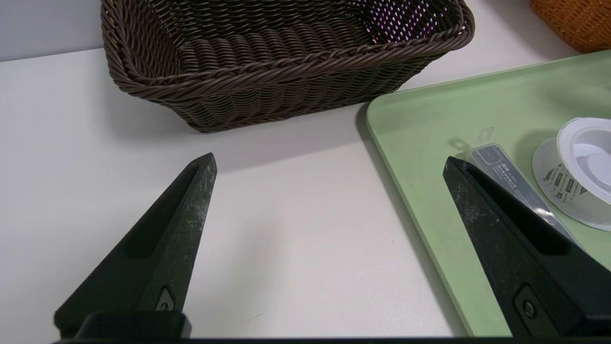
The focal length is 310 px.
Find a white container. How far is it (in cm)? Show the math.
Pixel: (571, 156)
Edge pixels: (571, 120), (571, 217)
Apparent size = 217 - 120 = 97 px
True size ≈ 9.4 cm
Distance = focal length * true size / apparent size = 310 * 9.4 / 97 = 30.0 cm
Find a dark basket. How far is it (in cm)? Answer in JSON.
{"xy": [280, 66], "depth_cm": 22.8}
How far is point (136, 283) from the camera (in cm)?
6.6
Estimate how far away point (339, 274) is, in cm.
25.0
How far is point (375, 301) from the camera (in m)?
0.241
